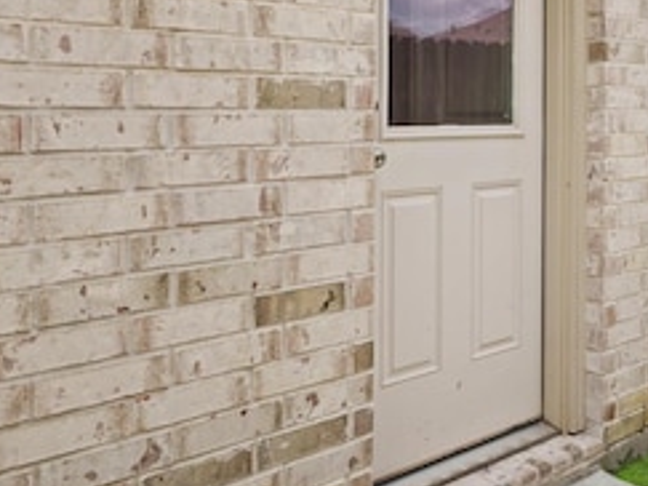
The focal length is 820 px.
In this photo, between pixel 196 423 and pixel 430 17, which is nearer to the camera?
pixel 196 423

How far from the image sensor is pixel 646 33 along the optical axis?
294cm

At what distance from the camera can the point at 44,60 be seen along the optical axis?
1.71m

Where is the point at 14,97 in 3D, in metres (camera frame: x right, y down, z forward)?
(-0.60, -0.30, 1.69)

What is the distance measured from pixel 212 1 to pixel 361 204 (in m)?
0.67

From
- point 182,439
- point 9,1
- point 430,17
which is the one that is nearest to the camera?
point 9,1

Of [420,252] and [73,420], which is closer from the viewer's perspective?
[73,420]

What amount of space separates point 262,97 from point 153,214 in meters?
0.39

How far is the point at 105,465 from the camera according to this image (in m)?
1.89

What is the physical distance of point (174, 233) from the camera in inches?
75.4

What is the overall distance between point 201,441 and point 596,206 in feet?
5.38

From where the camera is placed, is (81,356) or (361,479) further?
(361,479)

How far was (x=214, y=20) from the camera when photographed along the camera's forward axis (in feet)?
6.26

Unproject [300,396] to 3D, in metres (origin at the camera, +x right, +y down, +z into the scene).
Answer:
(-0.05, 0.38, 2.16)

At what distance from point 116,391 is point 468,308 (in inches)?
52.9

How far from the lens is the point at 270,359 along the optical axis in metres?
2.10

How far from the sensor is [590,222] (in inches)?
114

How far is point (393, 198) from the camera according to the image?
2599 millimetres

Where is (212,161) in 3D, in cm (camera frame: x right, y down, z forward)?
(-25, -20, 195)

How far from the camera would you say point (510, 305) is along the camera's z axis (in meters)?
2.96

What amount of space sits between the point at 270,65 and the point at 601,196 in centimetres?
145

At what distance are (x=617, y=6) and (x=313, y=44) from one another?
4.48ft

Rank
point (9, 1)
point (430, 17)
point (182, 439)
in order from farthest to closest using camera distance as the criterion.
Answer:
1. point (430, 17)
2. point (182, 439)
3. point (9, 1)
